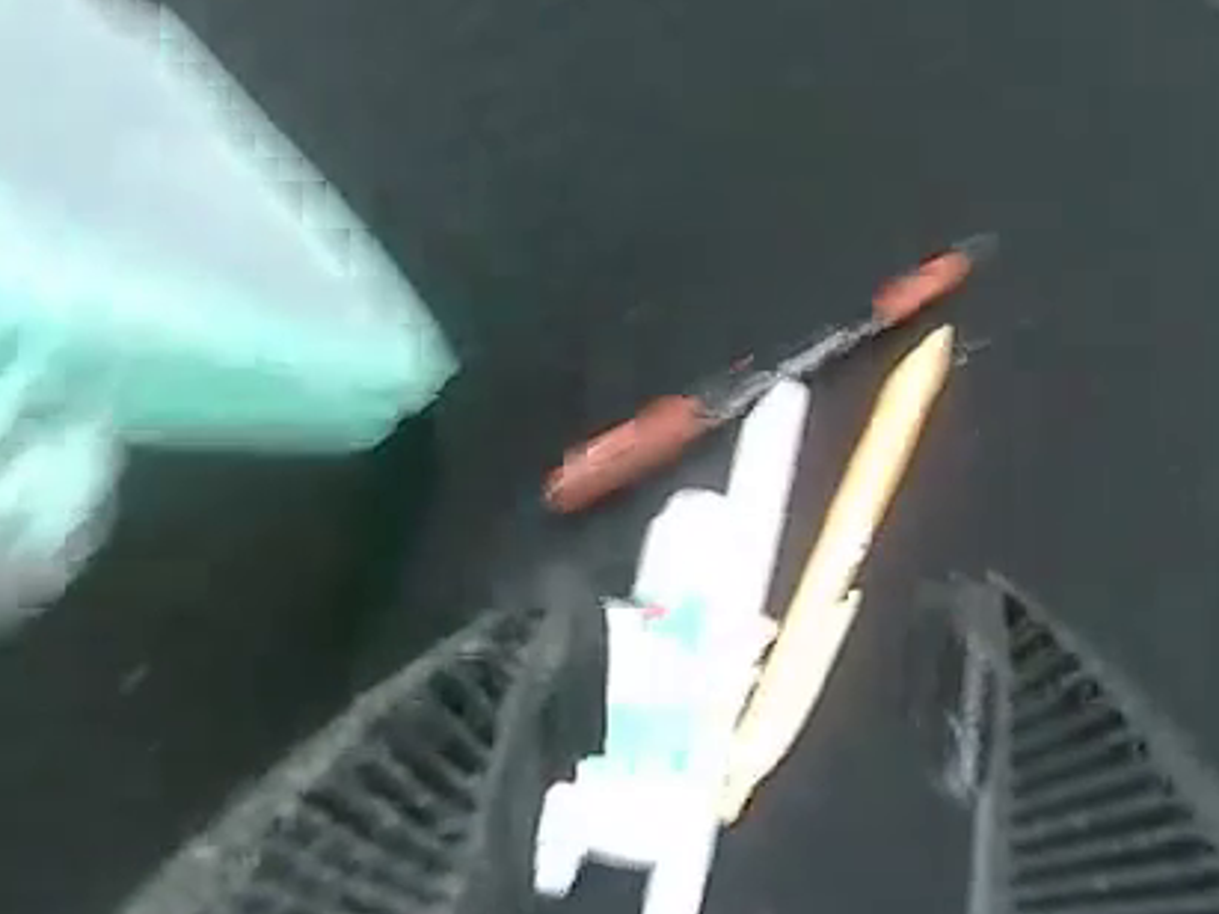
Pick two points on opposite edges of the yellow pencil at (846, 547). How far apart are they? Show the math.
Real size ≈ 14.6 cm
Edge pixels: (735, 818), (937, 330)
Size in pixels = √((937 − 735)² + (818 − 330)²) = 528 px
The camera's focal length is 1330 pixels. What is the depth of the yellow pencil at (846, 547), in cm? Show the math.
Depth = focal length × real size / size in pixels = 1330 × 14.6 / 528 = 36.8 cm
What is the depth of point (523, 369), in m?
0.344
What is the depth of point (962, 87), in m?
0.412
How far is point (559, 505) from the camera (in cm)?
33.5
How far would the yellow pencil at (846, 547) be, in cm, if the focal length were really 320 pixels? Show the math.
Depth = focal length × real size / size in pixels = 320 × 14.6 / 528 = 8.8 cm
